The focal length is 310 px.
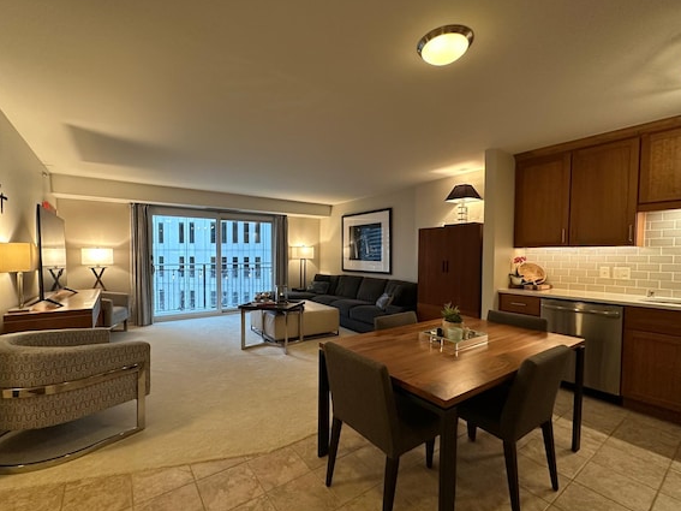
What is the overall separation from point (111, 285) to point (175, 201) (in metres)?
1.86

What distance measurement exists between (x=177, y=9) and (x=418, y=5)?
1144 mm

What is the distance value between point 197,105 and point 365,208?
4.33 m

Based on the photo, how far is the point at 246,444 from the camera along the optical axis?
2070 mm

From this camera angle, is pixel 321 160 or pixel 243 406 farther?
pixel 321 160

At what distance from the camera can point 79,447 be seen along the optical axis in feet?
6.36

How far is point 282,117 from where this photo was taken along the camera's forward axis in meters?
2.68

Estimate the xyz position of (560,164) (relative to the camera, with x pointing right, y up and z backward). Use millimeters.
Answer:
(2260, 935, -3368)

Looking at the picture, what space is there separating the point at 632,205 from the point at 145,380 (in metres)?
4.36

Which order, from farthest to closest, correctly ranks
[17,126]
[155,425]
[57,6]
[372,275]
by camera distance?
[372,275], [17,126], [155,425], [57,6]

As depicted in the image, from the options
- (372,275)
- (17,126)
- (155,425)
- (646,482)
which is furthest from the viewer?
(372,275)

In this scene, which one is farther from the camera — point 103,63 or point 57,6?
point 103,63

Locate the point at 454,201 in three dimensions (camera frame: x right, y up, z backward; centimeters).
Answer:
(150, 71, -423)

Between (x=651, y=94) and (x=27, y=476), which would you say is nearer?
(x=27, y=476)

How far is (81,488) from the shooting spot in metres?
1.61

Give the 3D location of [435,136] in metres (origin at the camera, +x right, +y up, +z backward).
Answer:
(0.92, 1.16, -3.13)

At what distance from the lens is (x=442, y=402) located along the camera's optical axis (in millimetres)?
1191

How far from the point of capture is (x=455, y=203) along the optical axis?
15.1ft

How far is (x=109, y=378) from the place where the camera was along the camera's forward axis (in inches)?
78.7

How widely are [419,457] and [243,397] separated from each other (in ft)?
5.22

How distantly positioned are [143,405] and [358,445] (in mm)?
1580

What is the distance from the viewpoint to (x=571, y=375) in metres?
3.00

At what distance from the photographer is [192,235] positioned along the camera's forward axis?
6.21 metres
